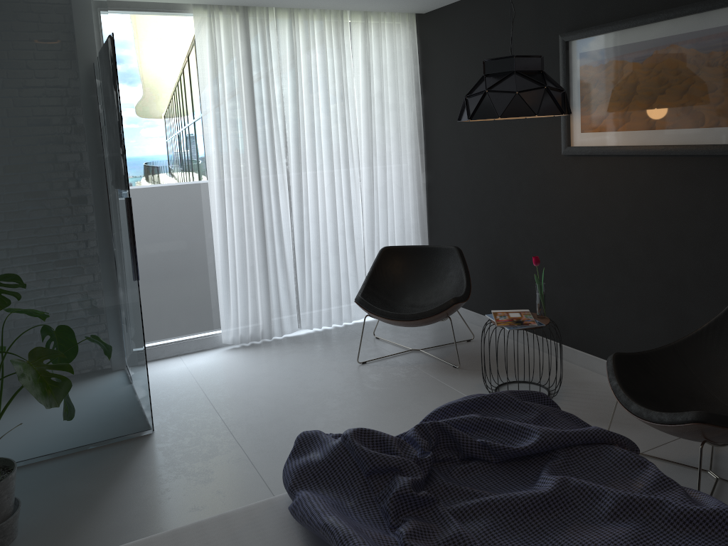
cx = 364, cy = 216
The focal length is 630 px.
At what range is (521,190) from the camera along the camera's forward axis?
169 inches

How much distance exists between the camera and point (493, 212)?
15.0 feet

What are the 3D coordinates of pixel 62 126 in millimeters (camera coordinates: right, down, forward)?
(-1465, -438, 3057)

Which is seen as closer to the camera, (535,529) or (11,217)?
(535,529)

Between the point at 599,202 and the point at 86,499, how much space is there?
307 cm

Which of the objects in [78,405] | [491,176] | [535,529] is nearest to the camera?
[535,529]

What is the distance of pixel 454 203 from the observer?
16.5ft

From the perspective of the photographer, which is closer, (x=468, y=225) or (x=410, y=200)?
(x=468, y=225)

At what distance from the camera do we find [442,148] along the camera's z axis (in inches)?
200

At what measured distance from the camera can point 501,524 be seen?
5.21 ft

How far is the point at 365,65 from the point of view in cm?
498

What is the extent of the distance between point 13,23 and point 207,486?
7.57 feet

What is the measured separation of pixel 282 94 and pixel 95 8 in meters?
1.79

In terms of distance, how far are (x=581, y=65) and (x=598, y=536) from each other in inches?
112

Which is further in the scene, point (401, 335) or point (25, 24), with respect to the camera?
point (401, 335)

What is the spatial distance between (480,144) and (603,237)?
4.17 ft

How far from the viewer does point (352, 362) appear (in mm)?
4257

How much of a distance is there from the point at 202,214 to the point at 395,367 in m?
1.81

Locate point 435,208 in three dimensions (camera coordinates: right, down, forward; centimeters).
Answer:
(60, -7, 527)

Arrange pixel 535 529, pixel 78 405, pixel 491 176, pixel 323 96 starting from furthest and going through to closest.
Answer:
pixel 323 96, pixel 491 176, pixel 78 405, pixel 535 529

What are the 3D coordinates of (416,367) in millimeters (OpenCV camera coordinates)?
(342, 984, 4112)

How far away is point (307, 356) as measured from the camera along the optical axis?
443 cm

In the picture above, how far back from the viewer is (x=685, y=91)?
312 cm
